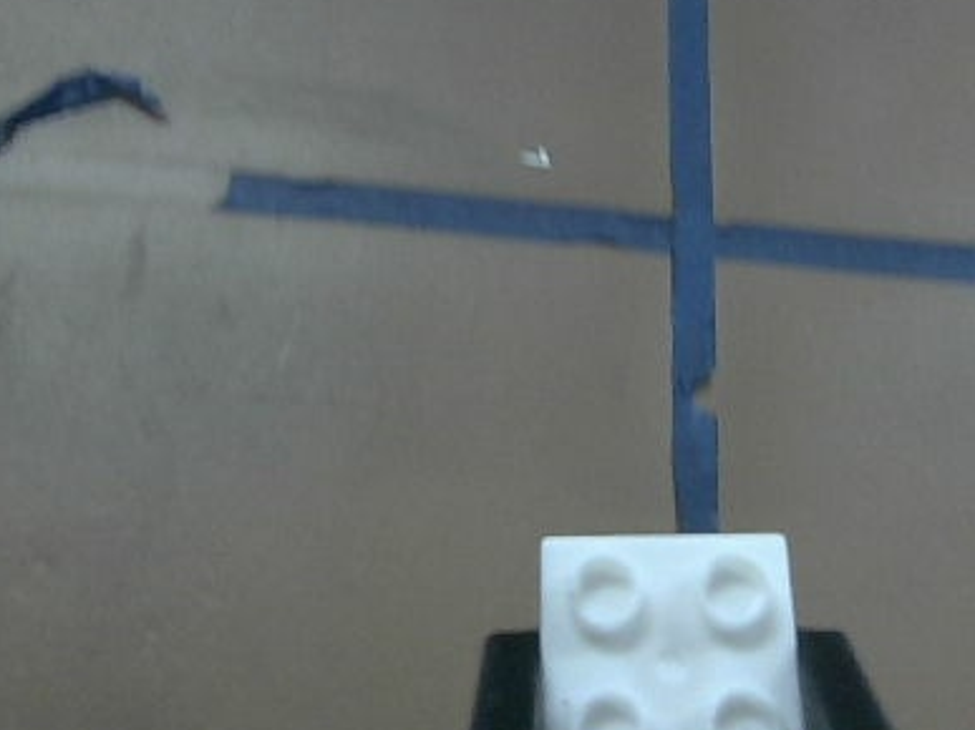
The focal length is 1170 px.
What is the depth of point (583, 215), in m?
0.263
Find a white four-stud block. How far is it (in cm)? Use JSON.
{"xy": [671, 706], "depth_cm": 14.4}
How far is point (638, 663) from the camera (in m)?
0.146
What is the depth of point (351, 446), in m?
0.235
